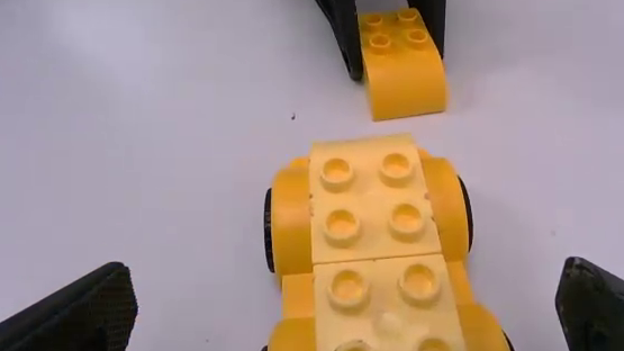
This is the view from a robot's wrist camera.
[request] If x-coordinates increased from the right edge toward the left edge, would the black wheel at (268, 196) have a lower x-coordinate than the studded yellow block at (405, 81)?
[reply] no
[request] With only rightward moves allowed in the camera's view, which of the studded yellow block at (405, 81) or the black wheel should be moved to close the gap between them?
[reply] the black wheel
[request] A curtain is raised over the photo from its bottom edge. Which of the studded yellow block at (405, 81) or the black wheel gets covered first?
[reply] the black wheel
